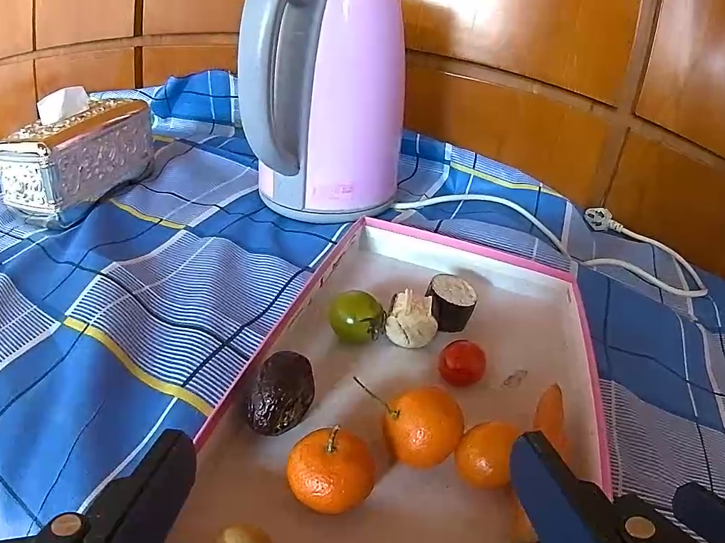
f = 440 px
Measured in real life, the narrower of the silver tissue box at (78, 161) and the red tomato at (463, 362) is the red tomato.
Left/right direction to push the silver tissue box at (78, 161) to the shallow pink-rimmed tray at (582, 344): right.
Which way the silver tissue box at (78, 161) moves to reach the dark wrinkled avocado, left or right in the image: right.
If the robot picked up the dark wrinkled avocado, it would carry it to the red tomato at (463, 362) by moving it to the right in the frame.
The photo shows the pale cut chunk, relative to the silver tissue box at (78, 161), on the right.
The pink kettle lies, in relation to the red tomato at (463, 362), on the left side of it in the image.
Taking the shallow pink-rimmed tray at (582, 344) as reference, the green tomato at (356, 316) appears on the left side in the photo.
